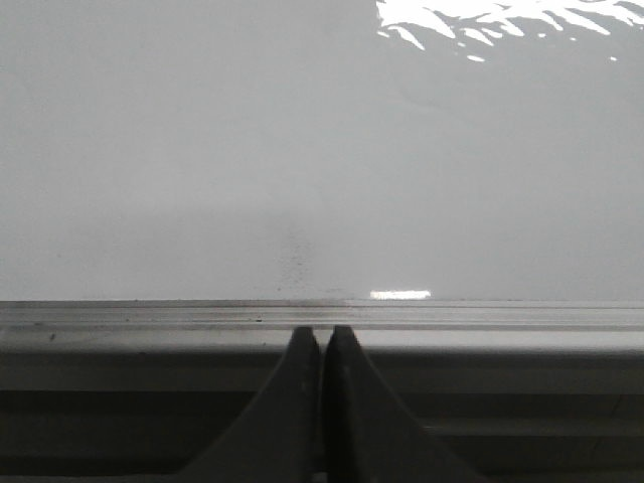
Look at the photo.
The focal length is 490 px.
Q1. Need depth of the spot at x=267, y=452 from the camera.
A) 3.4 cm B) 6.6 cm
A1. B) 6.6 cm

Q2. How far away from the viewer does the spot at x=142, y=300 sit?
A) 19.1 cm B) 6.1 cm C) 3.4 cm D) 10.8 cm
A2. A) 19.1 cm

Q3. Quick sanity check: the spot at x=609, y=302 more than 41 cm out from the camera?
A) No B) Yes
A3. A) No

Q4. distance camera the spot at x=430, y=181
A) 67.9 cm B) 19.1 cm C) 36.0 cm
A4. B) 19.1 cm

